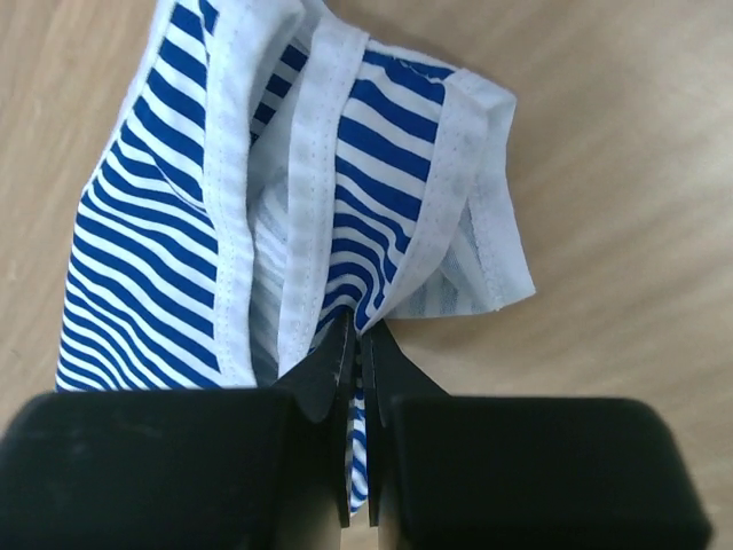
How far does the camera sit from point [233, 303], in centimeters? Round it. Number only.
15
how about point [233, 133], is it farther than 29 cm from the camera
no
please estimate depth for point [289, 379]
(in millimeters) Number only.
91
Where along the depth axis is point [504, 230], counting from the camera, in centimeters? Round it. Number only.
12
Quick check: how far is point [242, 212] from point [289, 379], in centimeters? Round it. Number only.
6
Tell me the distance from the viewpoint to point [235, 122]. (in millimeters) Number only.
120
